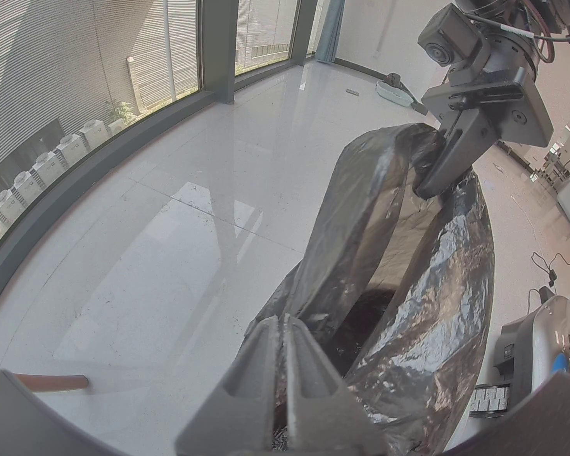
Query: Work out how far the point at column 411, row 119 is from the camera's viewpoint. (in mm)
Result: 1396 millimetres
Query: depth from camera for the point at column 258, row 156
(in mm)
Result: 715 millimetres
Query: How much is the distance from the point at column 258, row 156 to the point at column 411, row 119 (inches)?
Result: 58.9 inches
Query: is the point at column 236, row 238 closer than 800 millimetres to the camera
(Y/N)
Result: Y
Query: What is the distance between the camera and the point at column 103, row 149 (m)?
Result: 0.500 metres
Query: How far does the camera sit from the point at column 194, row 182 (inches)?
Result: 22.8 inches
